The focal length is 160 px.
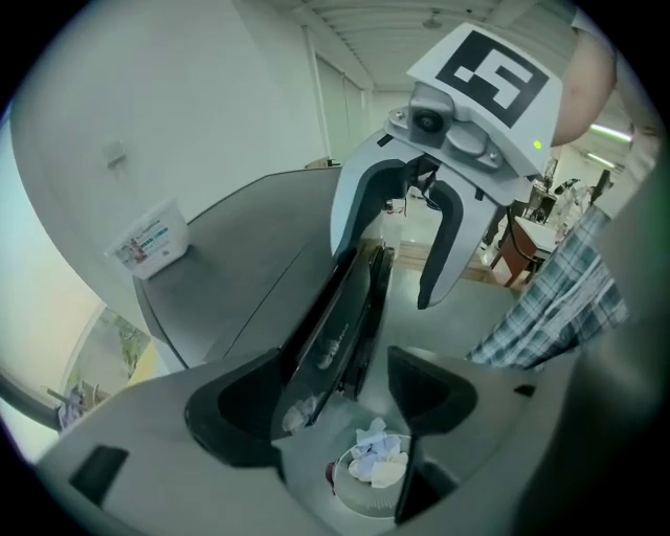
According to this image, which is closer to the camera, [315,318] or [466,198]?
[466,198]

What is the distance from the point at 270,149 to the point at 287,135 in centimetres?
28.3

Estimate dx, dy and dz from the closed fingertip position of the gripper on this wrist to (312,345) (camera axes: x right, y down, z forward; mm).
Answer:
(-24, 6, 7)

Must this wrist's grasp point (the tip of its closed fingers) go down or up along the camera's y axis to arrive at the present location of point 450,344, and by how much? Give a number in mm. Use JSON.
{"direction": "down", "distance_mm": 443}

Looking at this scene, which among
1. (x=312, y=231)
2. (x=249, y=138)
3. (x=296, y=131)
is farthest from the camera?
(x=296, y=131)

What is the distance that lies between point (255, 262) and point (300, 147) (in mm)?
1659

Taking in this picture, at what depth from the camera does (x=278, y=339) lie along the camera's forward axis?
0.365 feet

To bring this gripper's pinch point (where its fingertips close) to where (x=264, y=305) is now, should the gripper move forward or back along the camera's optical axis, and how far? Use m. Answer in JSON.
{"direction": "forward", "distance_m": 0.023}

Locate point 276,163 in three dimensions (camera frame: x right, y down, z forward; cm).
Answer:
(-45.1, -86.2, 108.3)

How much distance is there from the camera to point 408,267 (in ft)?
4.479

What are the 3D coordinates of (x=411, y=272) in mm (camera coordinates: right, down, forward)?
(701, 13, 1321)

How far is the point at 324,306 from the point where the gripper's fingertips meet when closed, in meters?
0.039

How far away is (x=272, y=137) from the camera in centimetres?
95.5

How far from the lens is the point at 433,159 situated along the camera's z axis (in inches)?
3.53

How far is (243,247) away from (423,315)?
1.193 meters

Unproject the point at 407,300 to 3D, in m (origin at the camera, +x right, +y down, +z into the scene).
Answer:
(0.571, 0.229, 1.134)

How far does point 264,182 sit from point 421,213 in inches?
85.52

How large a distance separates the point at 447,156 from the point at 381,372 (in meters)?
1.016

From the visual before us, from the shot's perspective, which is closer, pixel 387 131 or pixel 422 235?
pixel 387 131

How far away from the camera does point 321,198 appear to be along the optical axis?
284 millimetres

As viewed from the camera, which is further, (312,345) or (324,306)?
(324,306)

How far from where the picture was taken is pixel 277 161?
42.69 inches

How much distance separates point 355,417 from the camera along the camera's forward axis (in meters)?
0.659

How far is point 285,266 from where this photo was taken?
16.4cm

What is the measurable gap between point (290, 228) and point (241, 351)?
16.7cm

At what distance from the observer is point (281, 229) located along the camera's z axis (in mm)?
222

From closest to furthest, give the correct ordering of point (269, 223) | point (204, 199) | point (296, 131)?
point (269, 223), point (204, 199), point (296, 131)
